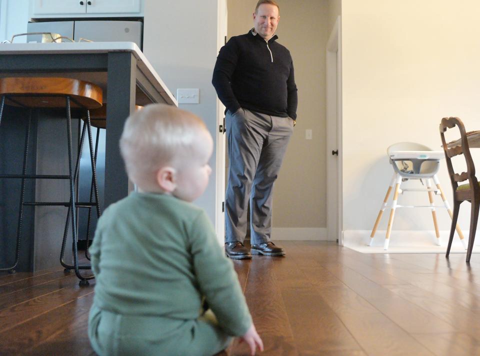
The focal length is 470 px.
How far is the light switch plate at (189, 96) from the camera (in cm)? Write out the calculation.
Endpoints: (176, 96), (199, 96)
Actual span ≈ 16.0 cm
Span in the image = 199 - 176 = 23 px
Distance = focal length × actual span / span in the image = 470 × 16.0 / 23 = 327.0 cm
